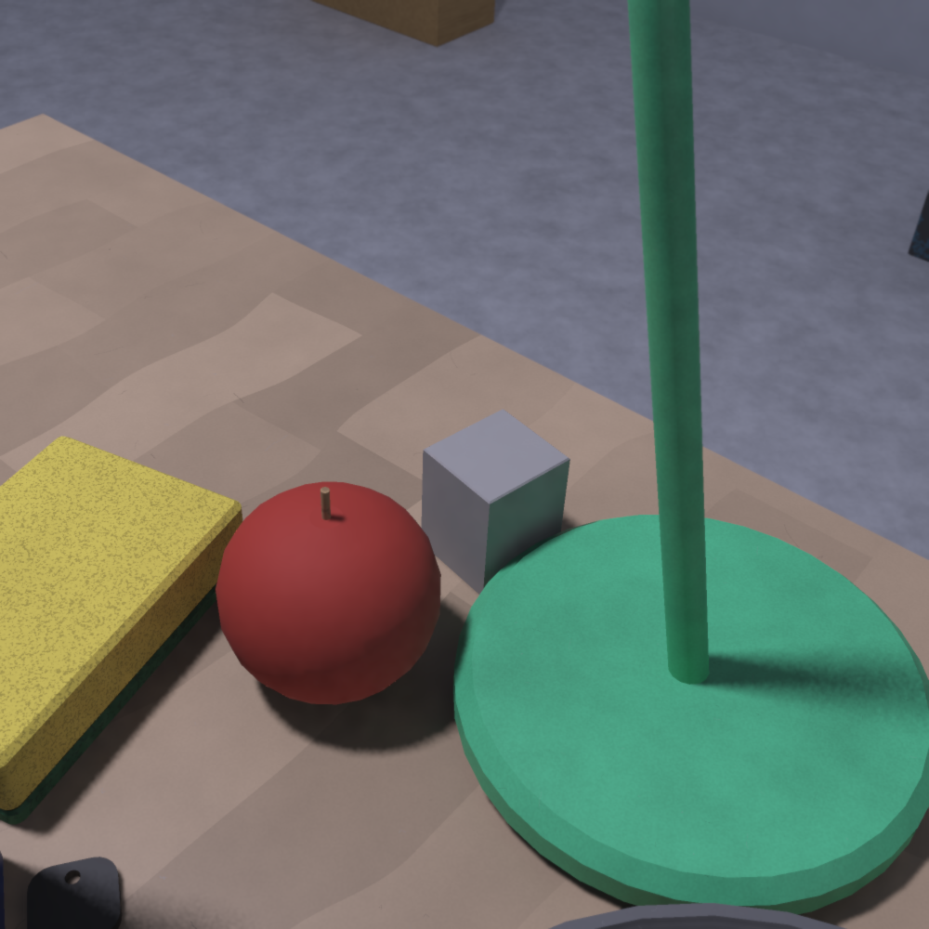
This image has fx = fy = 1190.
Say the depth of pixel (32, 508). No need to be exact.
37 centimeters
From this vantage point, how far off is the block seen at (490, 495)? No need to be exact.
36 centimeters
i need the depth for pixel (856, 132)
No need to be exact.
258 centimeters
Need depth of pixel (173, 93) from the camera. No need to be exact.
259 centimeters
